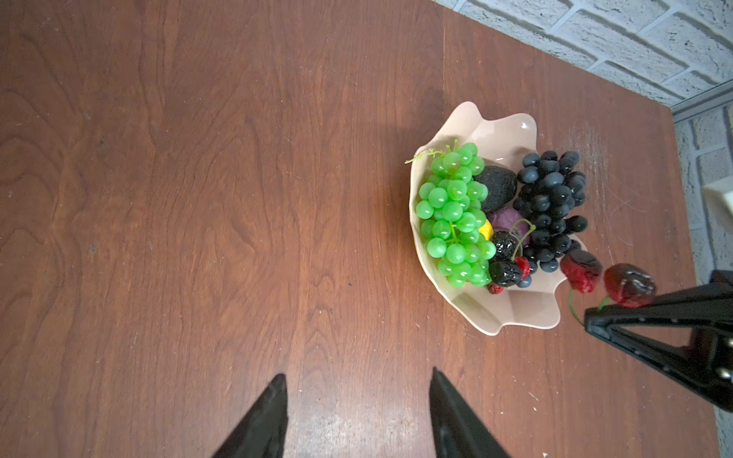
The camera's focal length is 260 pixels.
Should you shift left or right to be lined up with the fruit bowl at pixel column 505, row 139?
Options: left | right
right
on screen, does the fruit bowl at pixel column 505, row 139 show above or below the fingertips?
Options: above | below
above
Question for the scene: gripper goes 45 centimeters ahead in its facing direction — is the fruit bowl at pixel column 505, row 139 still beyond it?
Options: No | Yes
No
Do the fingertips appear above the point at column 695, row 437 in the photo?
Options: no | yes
yes
